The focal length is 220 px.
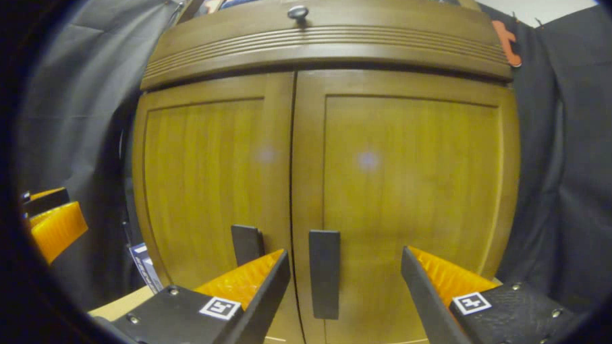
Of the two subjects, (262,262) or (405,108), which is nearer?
(262,262)

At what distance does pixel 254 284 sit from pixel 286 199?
5.25 inches

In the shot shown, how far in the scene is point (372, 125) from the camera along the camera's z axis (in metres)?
0.20

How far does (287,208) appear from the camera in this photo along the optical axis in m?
0.23

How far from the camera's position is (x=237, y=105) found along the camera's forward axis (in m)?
0.23

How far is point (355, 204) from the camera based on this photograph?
21.4 centimetres

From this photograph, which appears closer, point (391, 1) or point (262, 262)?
point (262, 262)

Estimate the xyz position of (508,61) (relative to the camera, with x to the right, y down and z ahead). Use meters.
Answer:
(0.259, -0.167, 0.152)

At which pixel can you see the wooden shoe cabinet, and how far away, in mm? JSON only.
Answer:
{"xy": [327, 44], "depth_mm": 201}

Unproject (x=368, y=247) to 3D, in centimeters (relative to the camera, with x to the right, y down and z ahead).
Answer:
(6.5, 9.5, 21.5)

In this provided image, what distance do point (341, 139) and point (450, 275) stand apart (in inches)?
6.63

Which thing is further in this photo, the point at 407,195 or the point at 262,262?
the point at 407,195

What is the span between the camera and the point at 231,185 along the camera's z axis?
244 mm

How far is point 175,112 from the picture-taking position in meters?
0.25

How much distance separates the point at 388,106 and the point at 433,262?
171 mm

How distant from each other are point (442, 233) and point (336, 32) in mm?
289

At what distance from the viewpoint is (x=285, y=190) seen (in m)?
0.23

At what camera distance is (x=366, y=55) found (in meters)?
0.19
